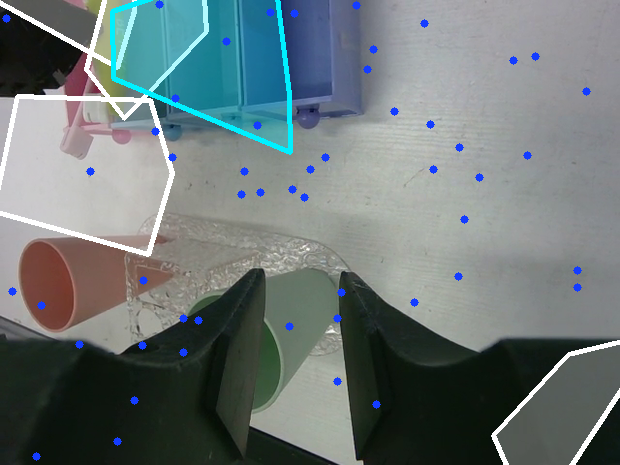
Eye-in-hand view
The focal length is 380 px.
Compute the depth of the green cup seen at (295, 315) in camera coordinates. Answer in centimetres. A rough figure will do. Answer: 27cm.
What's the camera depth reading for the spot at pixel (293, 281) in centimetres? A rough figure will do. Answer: 31cm.
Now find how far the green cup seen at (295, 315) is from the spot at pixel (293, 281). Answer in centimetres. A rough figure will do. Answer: 4cm.
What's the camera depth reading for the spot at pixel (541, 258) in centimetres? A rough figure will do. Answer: 28cm.
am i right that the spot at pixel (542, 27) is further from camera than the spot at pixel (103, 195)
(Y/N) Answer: N.
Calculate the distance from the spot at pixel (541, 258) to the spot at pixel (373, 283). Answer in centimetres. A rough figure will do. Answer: 13cm.
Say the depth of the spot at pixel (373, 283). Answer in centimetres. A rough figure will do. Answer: 34cm.
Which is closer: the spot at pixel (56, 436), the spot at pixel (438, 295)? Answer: The spot at pixel (56, 436).
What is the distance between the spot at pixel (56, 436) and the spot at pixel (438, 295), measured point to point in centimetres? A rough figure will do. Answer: 32cm.
